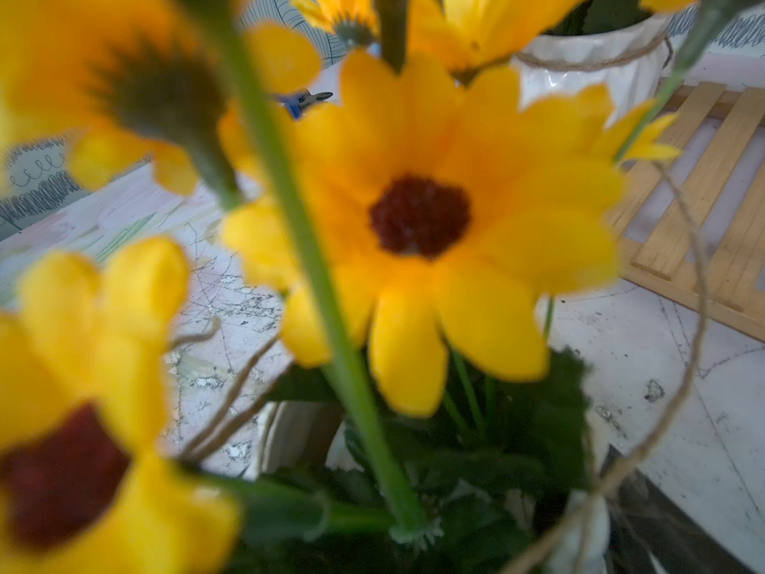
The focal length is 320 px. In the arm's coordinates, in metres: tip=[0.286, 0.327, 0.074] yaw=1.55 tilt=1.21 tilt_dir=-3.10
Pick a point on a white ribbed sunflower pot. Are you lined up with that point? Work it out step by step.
White ribbed sunflower pot: pixel (620, 58)
Where the gripper would land if lowered straight down: (452, 506)
Offset right in the picture ≈ 0.105 m
Offset up in the picture ≈ 0.166 m
Picture right, in the arm's axes = (cos(yaw), sin(yaw)) = (cos(1.55), sin(1.55)) = (0.021, 1.000)
Picture up, in the arm's axes = (-sin(yaw), cos(yaw)) = (-1.000, 0.021)
Move = offset right × picture right + offset up × picture up = 0.105 × (0.021, 1.000) + 0.166 × (-1.000, 0.021) = (-0.164, 0.108) m
New position = tip + move = (0.286, 0.327) + (-0.164, 0.108) = (0.122, 0.435) m
Distance to move = √((-0.164)² + 0.108²) = 0.196 m
Lined up (within 0.02 m)? 0.196 ≥ 0.02, so no
